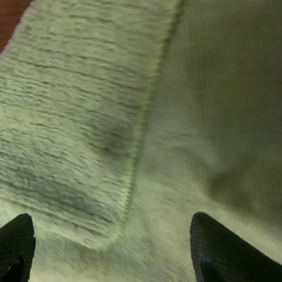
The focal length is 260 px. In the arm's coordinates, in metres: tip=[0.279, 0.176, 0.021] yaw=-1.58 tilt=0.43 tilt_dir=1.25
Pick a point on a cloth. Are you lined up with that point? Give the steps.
Cloth: pixel (229, 117)
Spot straight below the gripper: (135, 193)
Offset right in the picture ≈ 0.036 m
Offset up in the picture ≈ 0.041 m
Picture right, in the arm's axes = (cos(yaw), sin(yaw)) = (cos(-1.58), sin(-1.58)) = (-0.009, -1.000)
Picture up, in the arm's axes = (-sin(yaw), cos(yaw)) = (1.000, -0.009)
Move = offset right × picture right + offset up × picture up = 0.036 × (-0.009, -1.000) + 0.041 × (1.000, -0.009) = (0.041, -0.036) m
Target = tip + move = (0.279, 0.176) + (0.041, -0.036) = (0.320, 0.140) m
Length of the move = √(0.041² + (-0.036)²) = 0.055 m
Lined up (within 0.02 m)? 0.055 ≥ 0.02, so no
